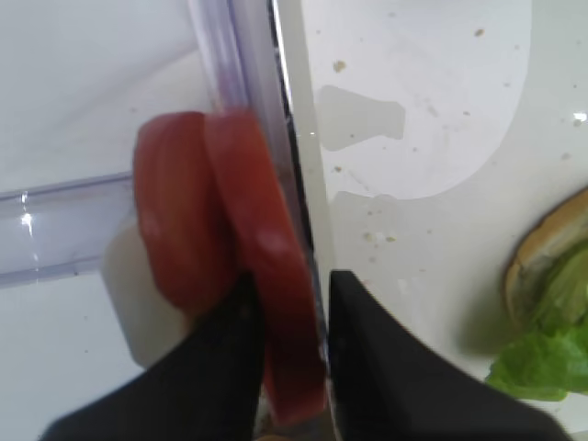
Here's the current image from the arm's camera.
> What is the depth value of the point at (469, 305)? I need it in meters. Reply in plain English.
From the viewpoint of this photo, the point at (469, 305) is 0.185 meters away.
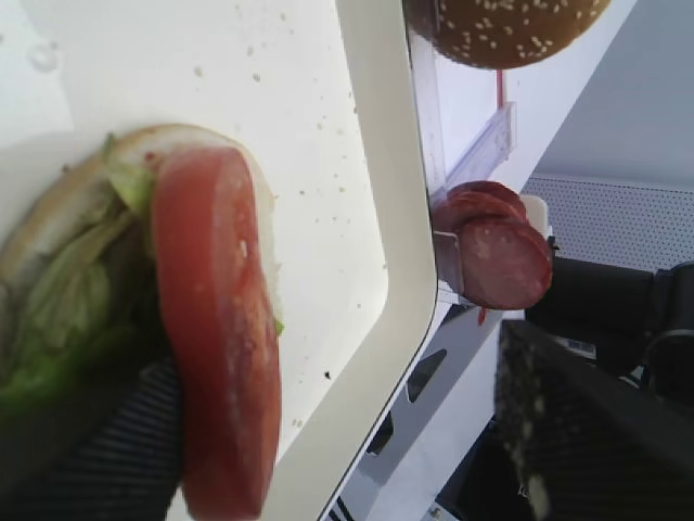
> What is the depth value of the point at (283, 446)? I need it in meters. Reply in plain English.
From the viewpoint of this photo, the point at (283, 446) is 0.221 meters away.
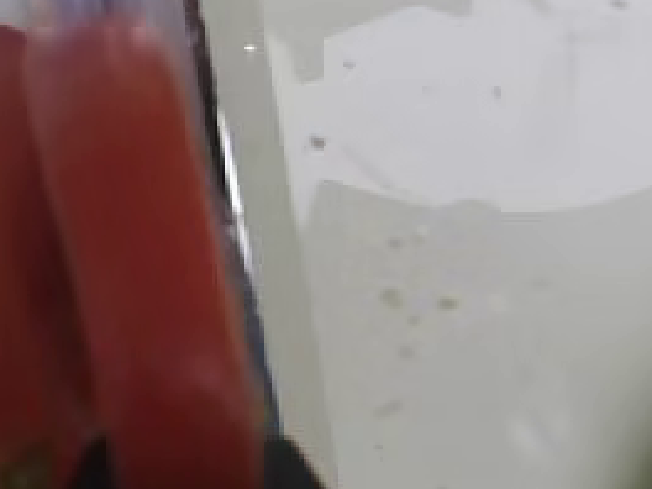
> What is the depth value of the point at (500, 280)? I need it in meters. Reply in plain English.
From the viewpoint of this photo, the point at (500, 280) is 0.197 meters away.
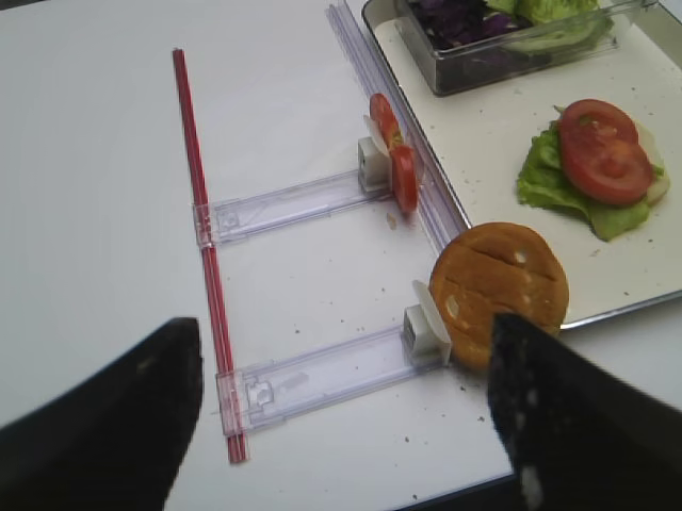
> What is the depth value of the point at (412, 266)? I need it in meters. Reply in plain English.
From the viewpoint of this photo, the point at (412, 266) is 0.372 meters away.
